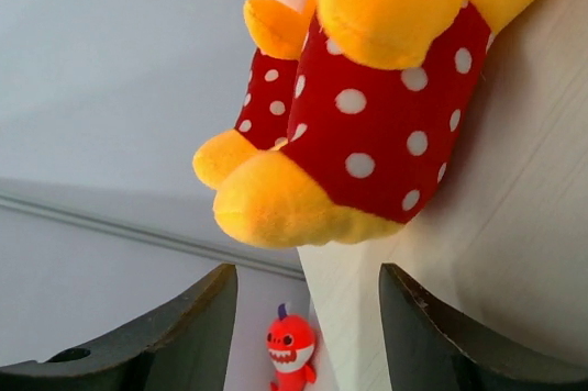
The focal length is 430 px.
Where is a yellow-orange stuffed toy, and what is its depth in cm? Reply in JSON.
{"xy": [410, 15], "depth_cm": 11.5}
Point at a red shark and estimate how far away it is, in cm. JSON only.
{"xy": [290, 336], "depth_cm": 92.2}
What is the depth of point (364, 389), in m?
0.175
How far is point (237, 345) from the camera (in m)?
1.013
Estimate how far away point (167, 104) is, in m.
0.627
